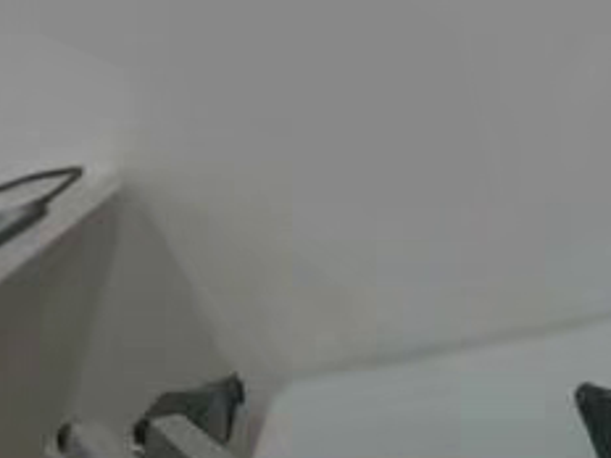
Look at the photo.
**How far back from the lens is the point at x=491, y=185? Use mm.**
Estimated at 632 millimeters.

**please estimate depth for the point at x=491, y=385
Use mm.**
About 605 millimeters.

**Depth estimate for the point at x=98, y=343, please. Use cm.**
72.8 centimeters from the camera.

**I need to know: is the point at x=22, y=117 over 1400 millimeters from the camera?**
No.

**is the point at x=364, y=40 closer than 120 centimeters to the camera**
Yes.

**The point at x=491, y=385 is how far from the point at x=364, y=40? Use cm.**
Straight line: 25.9 centimeters.

